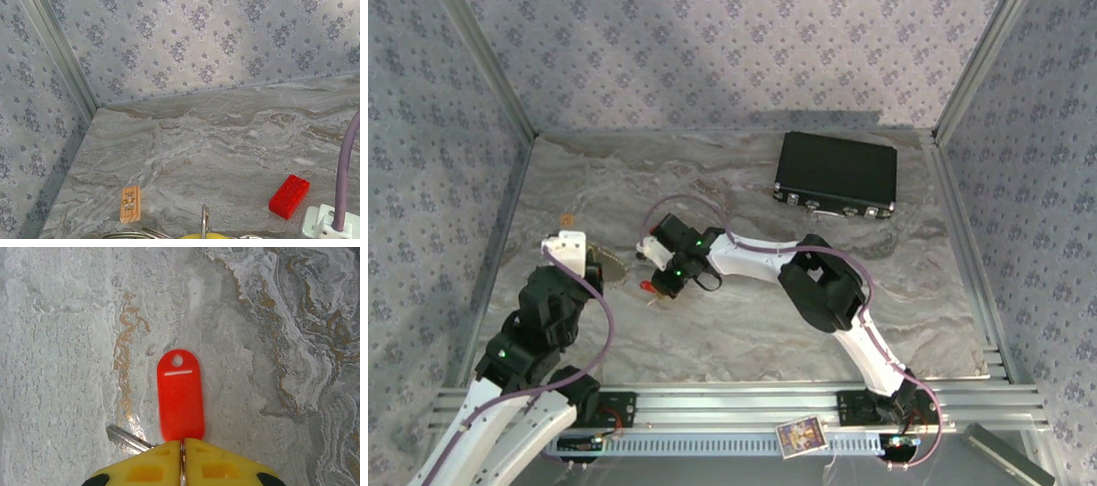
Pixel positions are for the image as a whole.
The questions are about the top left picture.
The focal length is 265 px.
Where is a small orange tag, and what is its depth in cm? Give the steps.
Position in the image: (129, 203)
Edges: (120, 204), (140, 204)
Apparent span = 140 - 120 = 20 px
True span ≈ 3.2 cm
Depth = focal length × true span / apparent span = 265 × 3.2 / 20 = 42.4 cm
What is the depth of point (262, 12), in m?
0.545
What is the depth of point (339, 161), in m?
0.183
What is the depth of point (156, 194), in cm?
43.9
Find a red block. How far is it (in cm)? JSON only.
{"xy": [289, 196], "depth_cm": 37.2}
